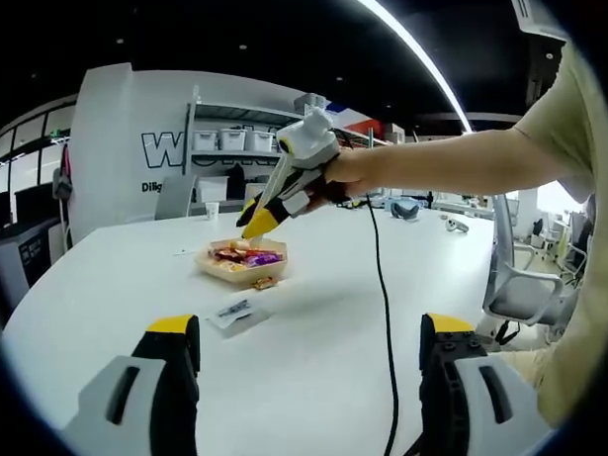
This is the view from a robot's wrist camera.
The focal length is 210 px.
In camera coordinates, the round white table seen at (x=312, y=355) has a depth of 0.201 m.
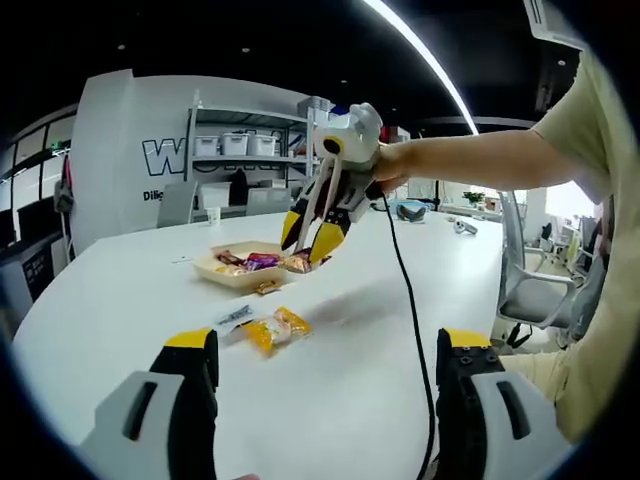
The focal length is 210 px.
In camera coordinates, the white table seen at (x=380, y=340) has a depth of 0.225 m.
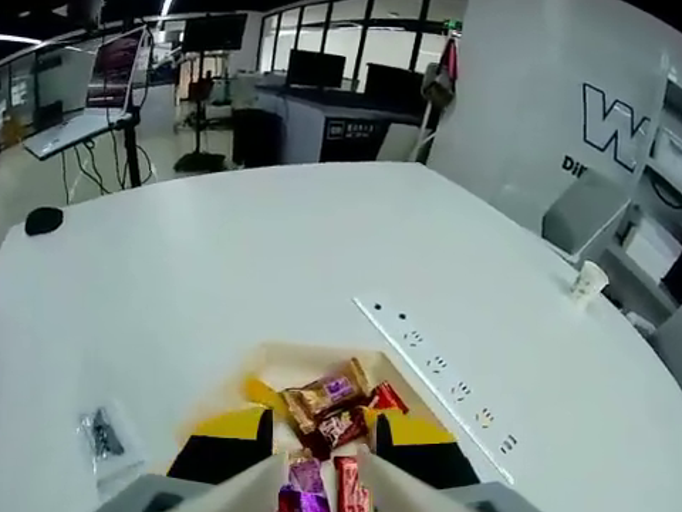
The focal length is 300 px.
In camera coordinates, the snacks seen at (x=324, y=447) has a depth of 0.200 m.
